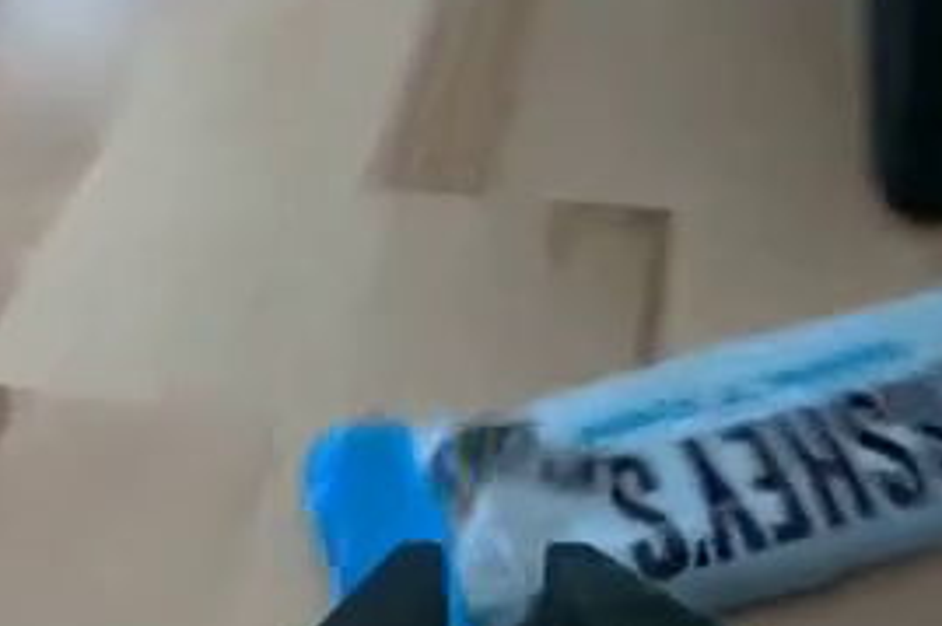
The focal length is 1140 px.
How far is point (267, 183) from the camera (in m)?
0.167
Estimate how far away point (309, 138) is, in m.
0.174
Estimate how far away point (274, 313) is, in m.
0.150
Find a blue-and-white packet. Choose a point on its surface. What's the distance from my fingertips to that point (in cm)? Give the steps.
Where the fingertips would meet: at (500, 592), depth ≈ 11.0 cm
Blue-and-white packet: at (807, 470), depth ≈ 11.5 cm
Ahead = object depth - fingertip depth = 11.5 - 11.0 = 0.5 cm
Right of the fingertips ≈ 3.2 cm
Down from the fingertips ≈ -1.1 cm
Straight-line distance = sqrt(ahead^2 + right^2 + down^2) = sqrt(0.5^2 + 3.2^2 + (-1.1)^2) = 3.4 cm
